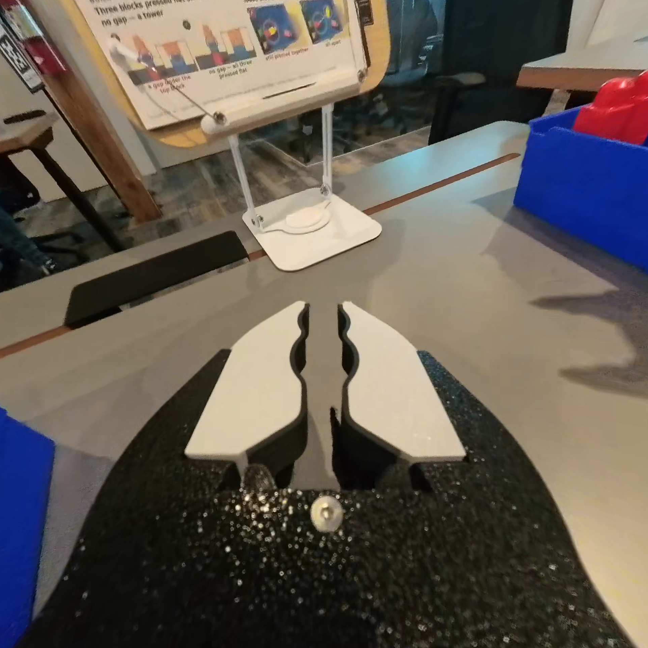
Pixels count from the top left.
### Which one is deeper in the image, the surface at (134, 452) or the grey table at pixel (438, 280)?
1. the grey table at pixel (438, 280)
2. the surface at (134, 452)
1. the grey table at pixel (438, 280)

### Which one is deeper in the image, the blue bin at pixel (579, 196) or the surface at (36, 304)?
1. the surface at (36, 304)
2. the blue bin at pixel (579, 196)
1. the surface at (36, 304)

### Which one is deeper in the image, the surface at (532, 327) or the surface at (273, 72)?
1. the surface at (532, 327)
2. the surface at (273, 72)
2. the surface at (273, 72)

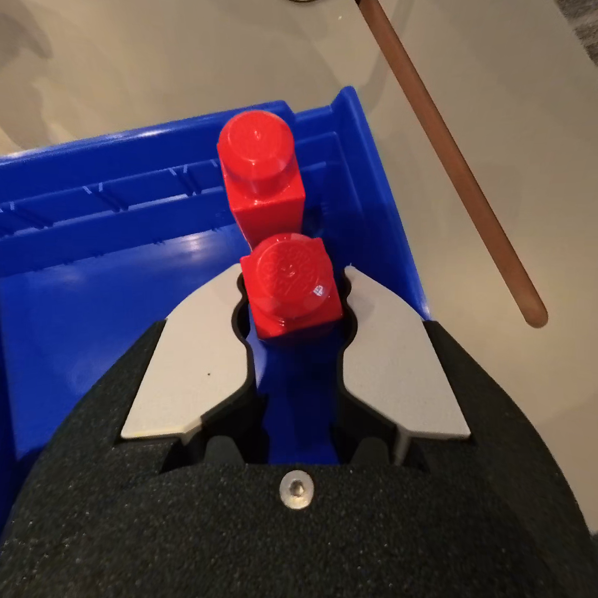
### Which one is deeper in the image, the blue bin at pixel (102, 207) or the surface at (102, 9)?
1. the blue bin at pixel (102, 207)
2. the surface at (102, 9)
2. the surface at (102, 9)

### Which one is deeper in the image, the surface at (329, 43) or the surface at (84, 358)?
1. the surface at (84, 358)
2. the surface at (329, 43)
2. the surface at (329, 43)

### Which one is deeper in the image, the surface at (195, 197) or the surface at (327, 51)?
1. the surface at (195, 197)
2. the surface at (327, 51)
2. the surface at (327, 51)

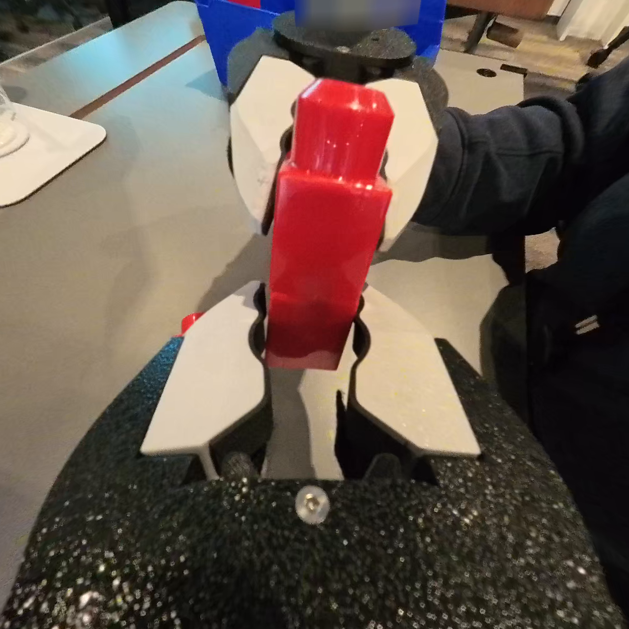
### Which one is deeper in the image, the grey table at pixel (78, 277) or the surface at (146, 389)?
1. the surface at (146, 389)
2. the grey table at pixel (78, 277)
2. the grey table at pixel (78, 277)

### Which one is deeper in the image, the surface at (230, 349) or the surface at (578, 323)?
1. the surface at (230, 349)
2. the surface at (578, 323)
2. the surface at (578, 323)

### Which one is deeper in the image, the surface at (204, 337) or the surface at (210, 256)?
1. the surface at (204, 337)
2. the surface at (210, 256)
2. the surface at (210, 256)

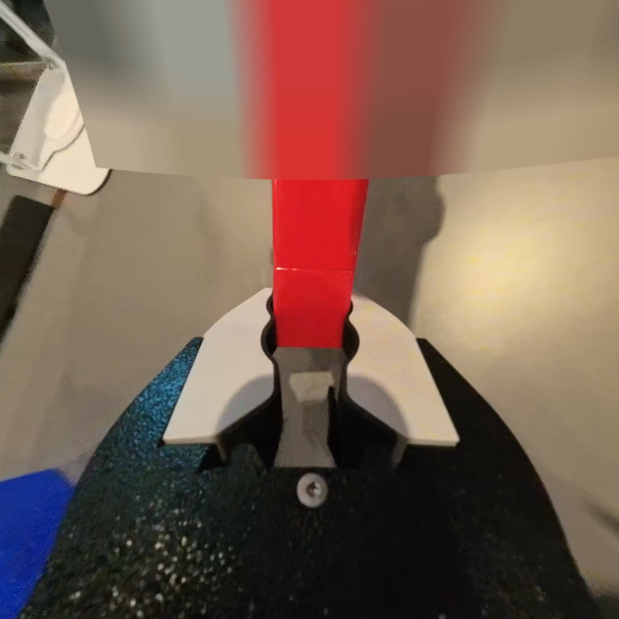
### Which one is deeper in the image, the white plate-like stand at pixel (57, 134) or the surface at (249, 242)?
1. the surface at (249, 242)
2. the white plate-like stand at pixel (57, 134)
2. the white plate-like stand at pixel (57, 134)

### Which one is deeper in the image, the surface at (613, 535) or the surface at (162, 483)?
1. the surface at (613, 535)
2. the surface at (162, 483)
1. the surface at (613, 535)

### Which one is deeper in the image, the surface at (78, 469) or the surface at (172, 413)?
1. the surface at (172, 413)
2. the surface at (78, 469)
2. the surface at (78, 469)

